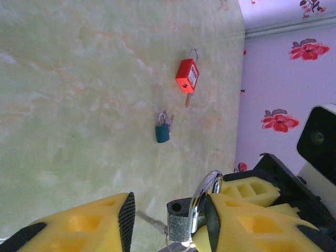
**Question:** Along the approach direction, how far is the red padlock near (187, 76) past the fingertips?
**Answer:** 26.7 cm

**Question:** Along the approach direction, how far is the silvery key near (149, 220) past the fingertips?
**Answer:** 11.6 cm

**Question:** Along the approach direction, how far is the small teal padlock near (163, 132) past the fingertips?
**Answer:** 18.8 cm

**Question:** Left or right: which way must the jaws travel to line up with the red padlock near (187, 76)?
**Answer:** Right

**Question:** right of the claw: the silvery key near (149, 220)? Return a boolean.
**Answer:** False

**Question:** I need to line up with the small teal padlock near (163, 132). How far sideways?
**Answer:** 1.2 cm left

